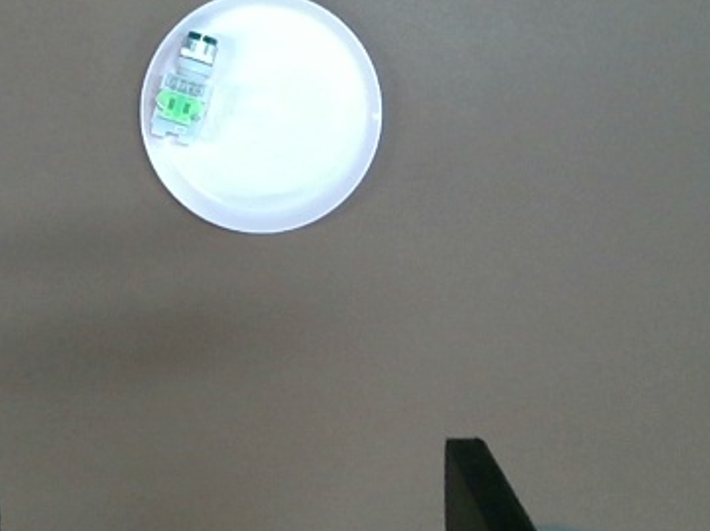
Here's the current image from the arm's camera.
### Advance the TCP 20 cm along its approach direction: would it remain short of the pink plate at (299, 134)?
A: Yes
B: No
A

### is the gripper right of the pink plate at (299, 134)
A: Yes
B: No
B

### image from the wrist: is it up or down to get on the pink plate at (299, 134)
A: down
B: up
B

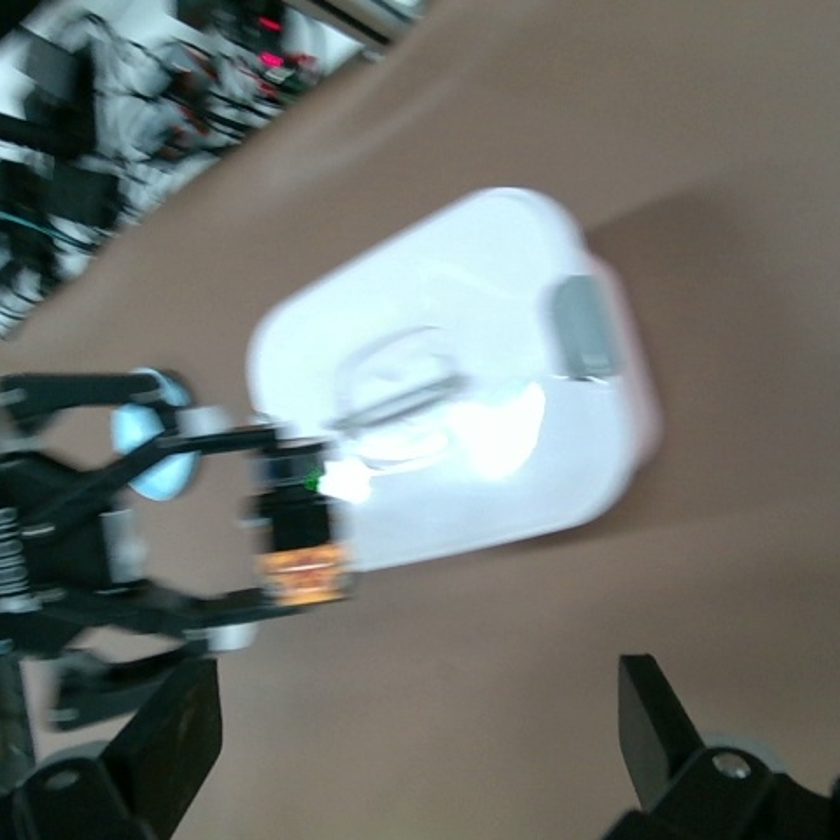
### Advance the TCP 6 cm along its approach direction: would it remain short of the orange switch at (303, 574)?
A: No
B: Yes
B

### is the gripper right of the orange switch at (303, 574)
A: No
B: Yes
B

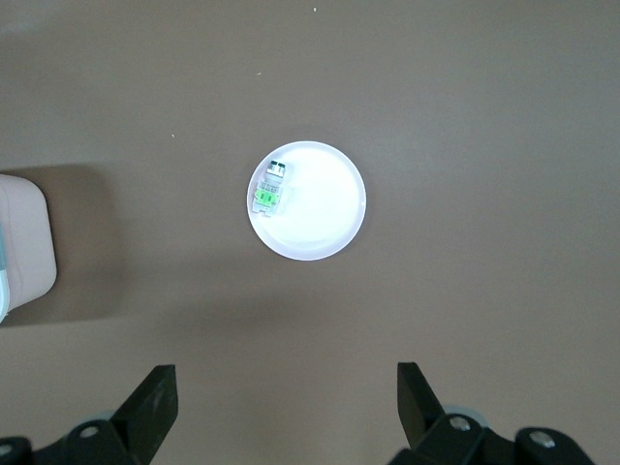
### Advance the TCP 20 cm along its approach direction: would it remain short of the pink plate at (325, 228)?
A: Yes
B: No
A

### is the gripper right of the pink plate at (325, 228)
A: No
B: Yes
A

